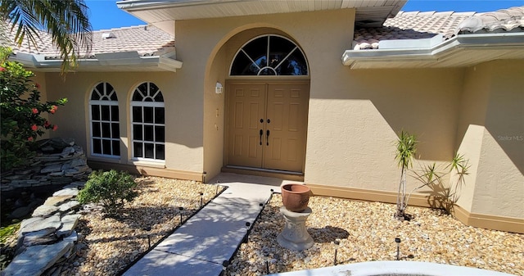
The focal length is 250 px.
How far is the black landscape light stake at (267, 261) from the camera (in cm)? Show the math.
Opposite edges: (266, 252), (267, 274)
Physical size ≈ 33.1 cm
Size in the image = √((267 - 266)² + (274 - 252)²) = 22 px
Depth = focal length · physical size / size in the image = 250 · 33.1 / 22 = 376.1 cm
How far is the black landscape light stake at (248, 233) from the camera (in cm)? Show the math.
Opposite edges: (248, 221), (246, 243)
Physical size ≈ 39.1 cm
Size in the image = √((248 - 246)² + (243 - 221)²) = 22 px
Depth = focal length · physical size / size in the image = 250 · 39.1 / 22 = 444.3 cm
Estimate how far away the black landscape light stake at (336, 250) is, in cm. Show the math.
Opposite edges: (337, 239), (334, 265)
Physical size ≈ 37.7 cm
Size in the image = √((337 - 334)² + (265 - 239)²) = 26 px
Depth = focal length · physical size / size in the image = 250 · 37.7 / 26 = 362.5 cm
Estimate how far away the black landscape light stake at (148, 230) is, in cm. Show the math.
Opposite edges: (148, 225), (148, 248)
Physical size ≈ 36.2 cm
Size in the image = 248 - 225 = 23 px
Depth = focal length · physical size / size in the image = 250 · 36.2 / 23 = 393.5 cm
